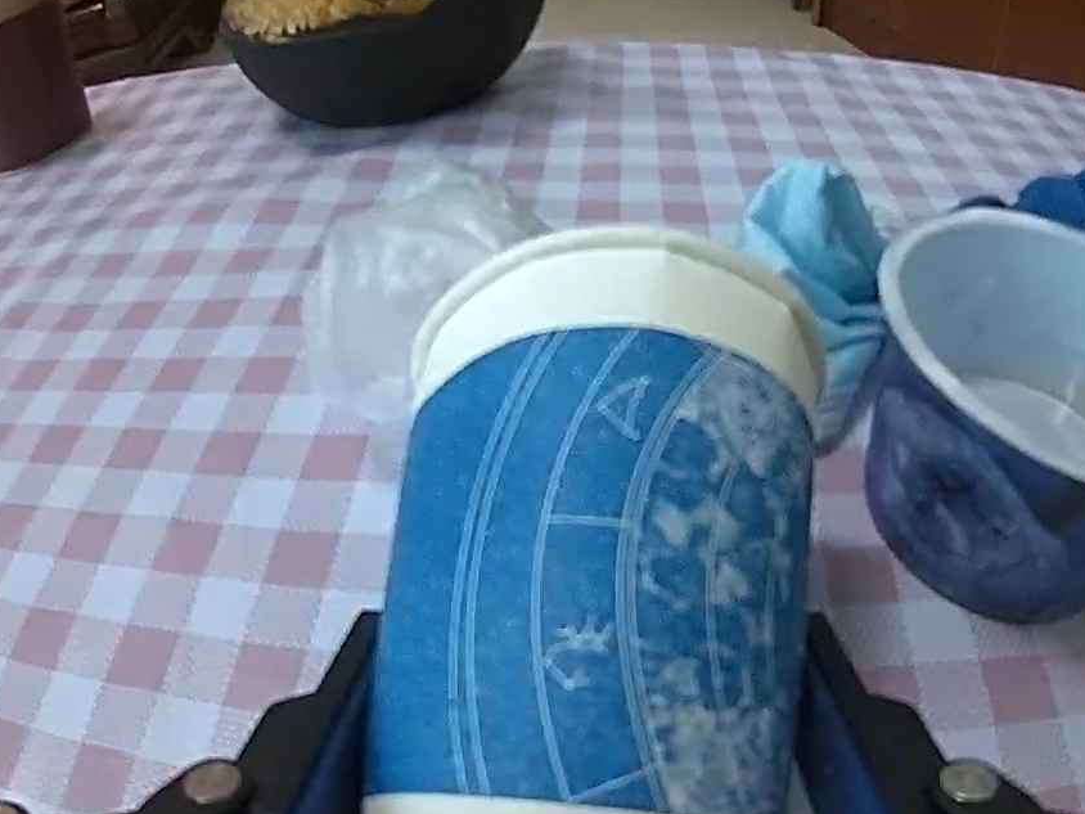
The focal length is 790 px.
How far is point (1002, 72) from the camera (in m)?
1.304
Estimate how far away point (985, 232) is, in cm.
15.6
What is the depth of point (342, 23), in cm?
25.9
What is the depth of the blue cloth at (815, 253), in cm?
18.8
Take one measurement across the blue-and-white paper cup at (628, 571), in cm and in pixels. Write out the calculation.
Real size ≈ 5.2 cm
Opposite edges: (393, 548), (806, 589)
Size in the image = sqrt((806 - 393)^2 + (589 - 548)^2) = 415 px
